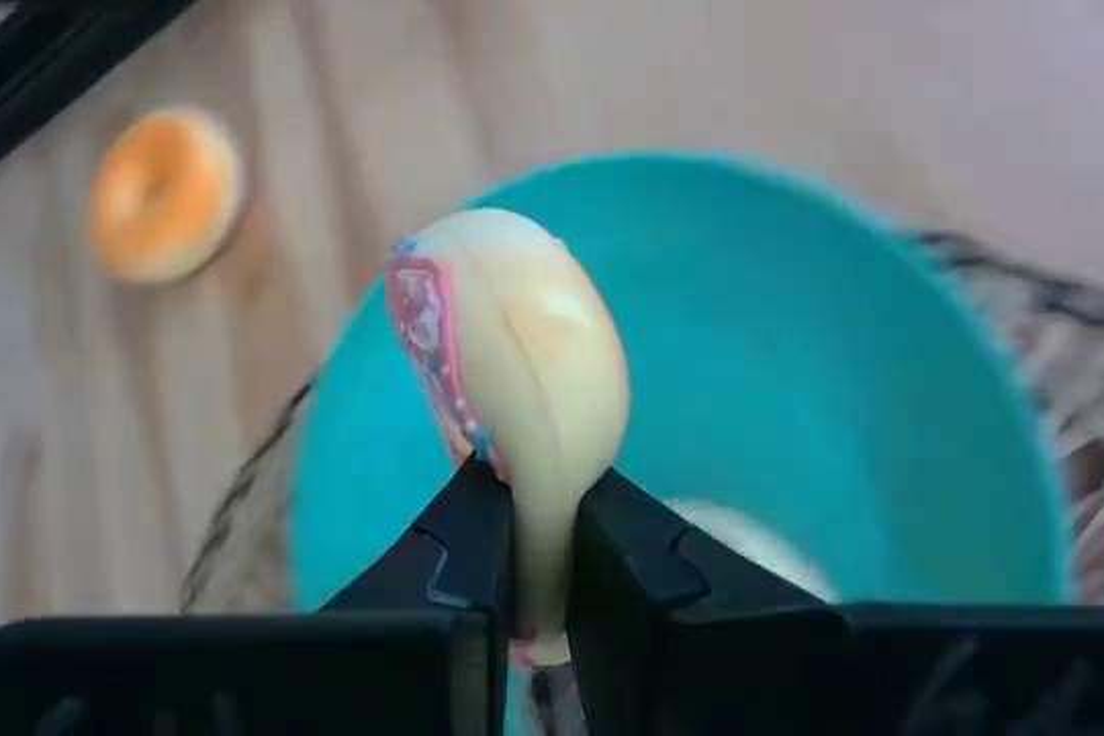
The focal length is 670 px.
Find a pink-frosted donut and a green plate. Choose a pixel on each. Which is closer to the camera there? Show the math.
Pink-frosted donut: at (514, 379), depth ≈ 8.3 cm
Green plate: at (851, 369), depth ≈ 17.8 cm
Comparison: 8.3 < 17.8
Closer: pink-frosted donut
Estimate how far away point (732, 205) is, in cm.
18.5
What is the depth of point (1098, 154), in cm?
17.2
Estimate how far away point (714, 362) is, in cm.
19.8
